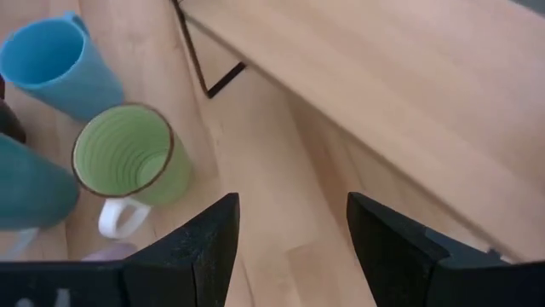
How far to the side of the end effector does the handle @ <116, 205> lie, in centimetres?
left 14.3
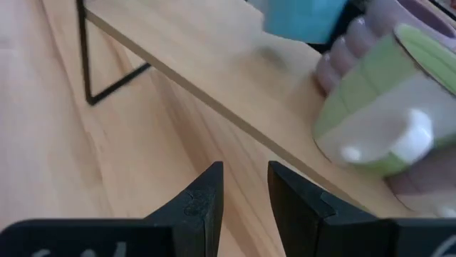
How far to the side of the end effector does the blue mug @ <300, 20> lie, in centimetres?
right 6.3
